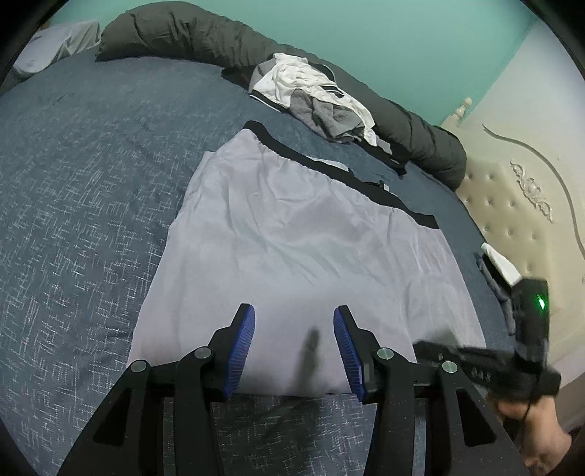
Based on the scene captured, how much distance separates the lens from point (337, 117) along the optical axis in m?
0.563

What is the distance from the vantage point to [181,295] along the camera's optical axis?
0.133m

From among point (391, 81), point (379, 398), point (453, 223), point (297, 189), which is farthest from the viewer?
point (391, 81)

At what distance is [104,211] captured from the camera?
150 mm

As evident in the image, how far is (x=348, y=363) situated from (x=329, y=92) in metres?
0.693

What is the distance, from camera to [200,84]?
0.395 m

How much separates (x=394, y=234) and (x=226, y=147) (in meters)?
0.277

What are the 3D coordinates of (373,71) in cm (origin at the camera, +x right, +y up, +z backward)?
(39.2, 90.1, -81.1)

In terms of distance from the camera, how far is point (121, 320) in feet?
0.399

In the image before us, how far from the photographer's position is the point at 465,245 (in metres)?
0.628

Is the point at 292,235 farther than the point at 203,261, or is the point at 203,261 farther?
the point at 292,235

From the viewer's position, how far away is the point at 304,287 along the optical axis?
18.3 centimetres

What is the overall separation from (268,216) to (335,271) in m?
0.083

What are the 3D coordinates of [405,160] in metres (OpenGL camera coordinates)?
(0.454, 0.371, -0.791)

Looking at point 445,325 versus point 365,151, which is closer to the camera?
point 445,325

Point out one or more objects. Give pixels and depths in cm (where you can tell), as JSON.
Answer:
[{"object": "pale shorts", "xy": [292, 234], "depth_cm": 21.7}, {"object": "bed", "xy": [73, 182]}]

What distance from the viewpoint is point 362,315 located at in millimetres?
198

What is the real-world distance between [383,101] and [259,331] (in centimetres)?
102.2
